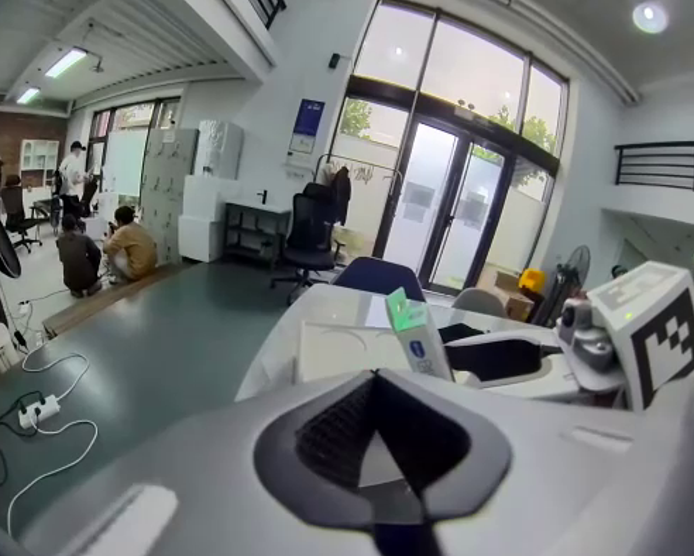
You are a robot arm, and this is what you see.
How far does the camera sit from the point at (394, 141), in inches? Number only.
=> 95.7
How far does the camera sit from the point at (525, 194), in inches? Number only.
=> 95.5
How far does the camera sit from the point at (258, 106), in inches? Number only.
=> 84.0
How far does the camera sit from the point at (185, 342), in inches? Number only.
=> 47.8
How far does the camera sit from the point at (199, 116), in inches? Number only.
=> 86.3
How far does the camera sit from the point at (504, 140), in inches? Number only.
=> 86.1
